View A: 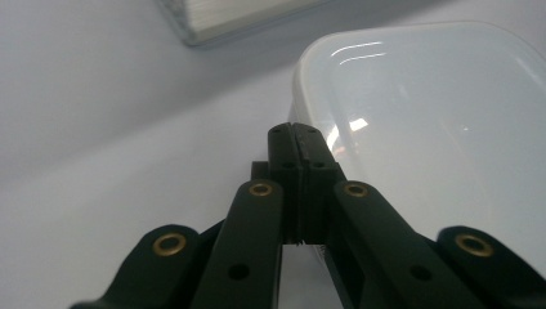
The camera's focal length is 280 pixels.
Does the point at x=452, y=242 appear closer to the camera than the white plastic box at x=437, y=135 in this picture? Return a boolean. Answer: True
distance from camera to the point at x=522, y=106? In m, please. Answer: Approximately 0.200 meters.
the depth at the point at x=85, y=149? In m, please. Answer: Approximately 0.152 meters.
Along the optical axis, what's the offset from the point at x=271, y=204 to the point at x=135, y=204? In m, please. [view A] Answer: Approximately 0.070 meters.
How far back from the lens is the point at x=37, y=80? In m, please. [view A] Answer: Approximately 0.166 meters.
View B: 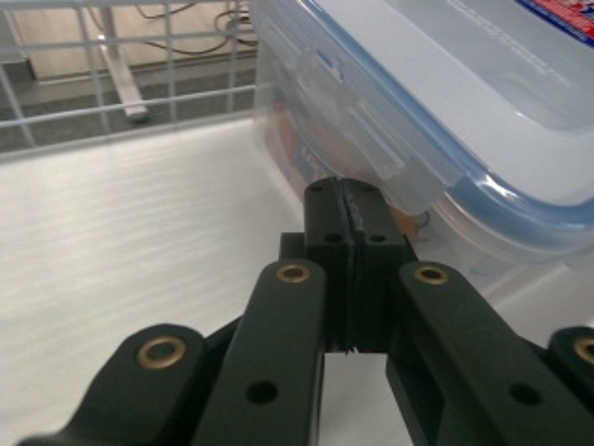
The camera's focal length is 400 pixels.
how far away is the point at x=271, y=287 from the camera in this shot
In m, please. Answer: Approximately 0.073 meters.
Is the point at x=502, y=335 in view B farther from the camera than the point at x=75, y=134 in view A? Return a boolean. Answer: False
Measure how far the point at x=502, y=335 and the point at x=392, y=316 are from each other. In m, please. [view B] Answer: Approximately 0.023 meters.
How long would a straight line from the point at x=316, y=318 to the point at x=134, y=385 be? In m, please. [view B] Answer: Approximately 0.029 meters.
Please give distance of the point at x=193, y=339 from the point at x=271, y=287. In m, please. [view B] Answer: Approximately 0.016 meters.
